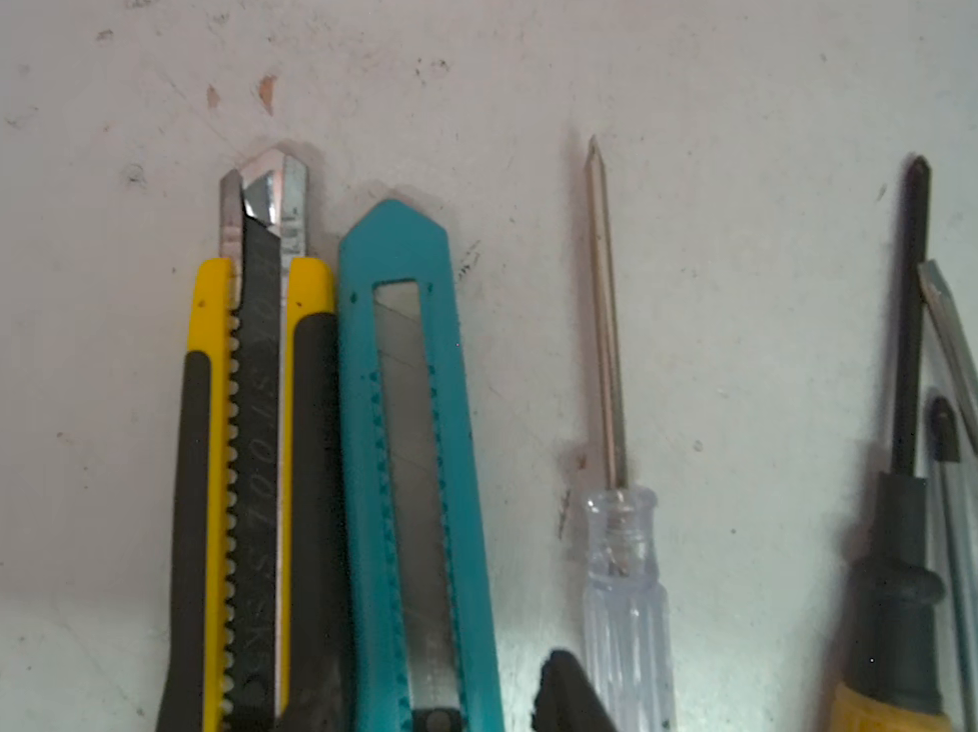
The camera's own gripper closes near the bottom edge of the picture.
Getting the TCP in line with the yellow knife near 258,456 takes 3.5 cm left and 0.1 cm up.
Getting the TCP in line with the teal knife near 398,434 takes 0.6 cm left and 0.1 cm up.
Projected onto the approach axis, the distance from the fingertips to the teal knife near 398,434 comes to 5.9 cm.
